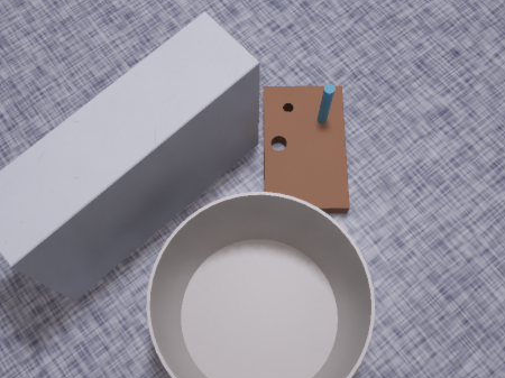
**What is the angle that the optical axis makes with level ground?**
about 71°

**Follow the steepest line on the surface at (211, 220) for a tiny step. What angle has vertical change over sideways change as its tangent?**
about 87°

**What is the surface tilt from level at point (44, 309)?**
about 0°

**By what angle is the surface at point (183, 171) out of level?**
about 90°

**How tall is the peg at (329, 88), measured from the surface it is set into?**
about 2 inches

